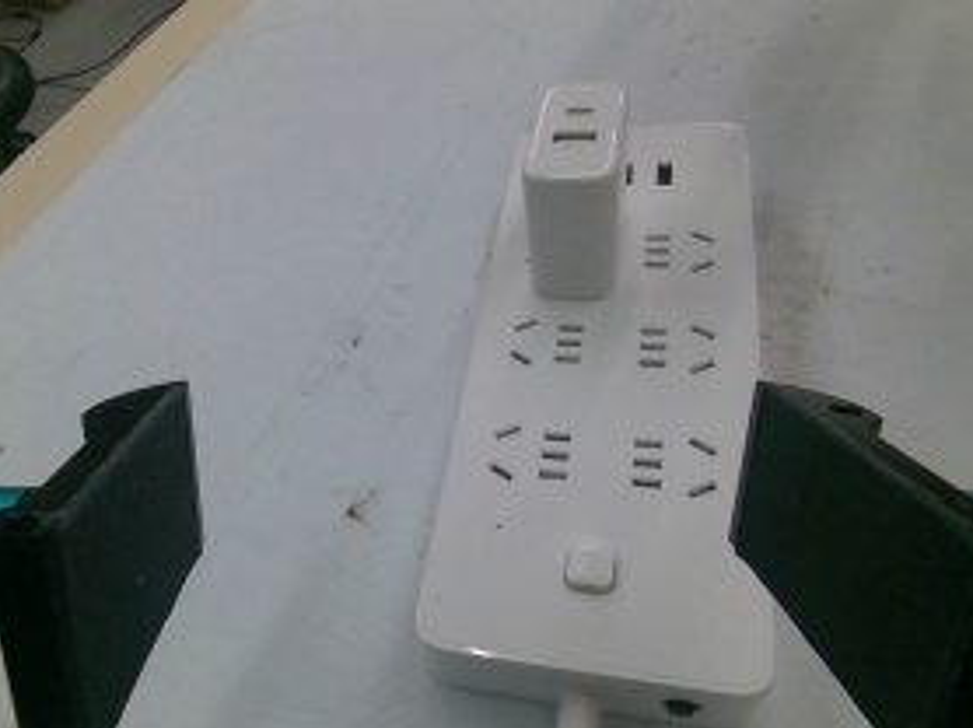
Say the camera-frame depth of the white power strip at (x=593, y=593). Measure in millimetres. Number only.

191

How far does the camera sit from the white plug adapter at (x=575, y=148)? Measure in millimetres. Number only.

218

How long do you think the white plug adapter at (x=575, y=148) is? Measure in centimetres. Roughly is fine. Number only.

7

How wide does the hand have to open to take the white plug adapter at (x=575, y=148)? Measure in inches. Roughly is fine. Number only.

1

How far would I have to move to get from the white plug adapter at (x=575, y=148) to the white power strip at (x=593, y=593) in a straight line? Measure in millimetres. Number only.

125

